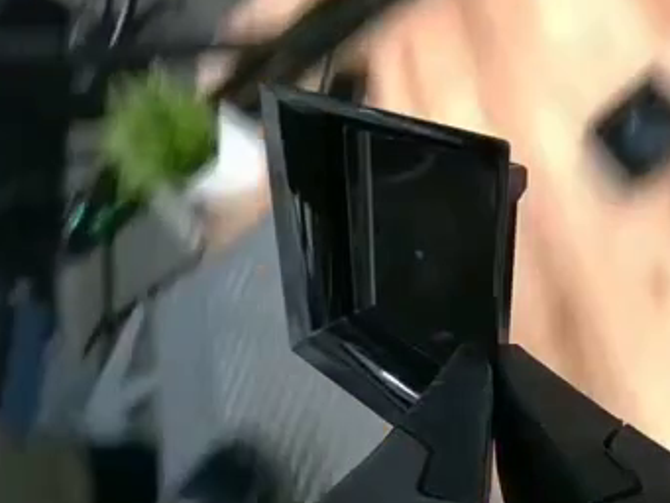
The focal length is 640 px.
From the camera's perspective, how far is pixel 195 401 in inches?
16.84

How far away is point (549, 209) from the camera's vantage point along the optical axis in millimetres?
451

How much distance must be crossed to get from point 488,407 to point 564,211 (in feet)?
1.29

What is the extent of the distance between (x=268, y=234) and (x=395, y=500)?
0.36m

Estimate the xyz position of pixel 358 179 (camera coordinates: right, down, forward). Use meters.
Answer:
(0.006, -0.016, 0.146)

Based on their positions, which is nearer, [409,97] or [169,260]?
[409,97]

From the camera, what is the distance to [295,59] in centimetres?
69.4

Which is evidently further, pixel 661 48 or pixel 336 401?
pixel 661 48

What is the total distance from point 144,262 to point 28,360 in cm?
74.0

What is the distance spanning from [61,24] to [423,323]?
3539 mm

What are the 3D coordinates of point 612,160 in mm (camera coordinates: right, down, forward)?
(194, -65, 425)

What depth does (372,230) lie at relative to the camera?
14.8 cm

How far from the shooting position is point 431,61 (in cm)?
58.2

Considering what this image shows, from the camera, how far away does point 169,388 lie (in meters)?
0.45

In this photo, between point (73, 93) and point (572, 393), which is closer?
point (572, 393)

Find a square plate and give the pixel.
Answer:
(388, 256)

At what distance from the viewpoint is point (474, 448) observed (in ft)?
0.22

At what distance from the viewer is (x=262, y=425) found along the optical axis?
1.243 ft
